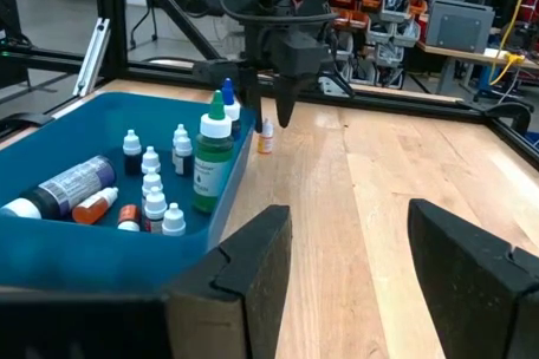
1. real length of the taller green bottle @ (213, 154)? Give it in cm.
My estimate is 11.6 cm.
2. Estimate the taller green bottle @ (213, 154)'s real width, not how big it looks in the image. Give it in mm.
It's about 33 mm across.
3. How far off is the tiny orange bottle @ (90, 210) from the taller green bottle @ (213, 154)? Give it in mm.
Roughly 111 mm in a straight line.
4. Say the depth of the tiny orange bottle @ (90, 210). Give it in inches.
Its depth is about 12.6 in.
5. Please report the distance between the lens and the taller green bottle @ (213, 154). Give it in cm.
The taller green bottle @ (213, 154) sits about 34.8 cm away.
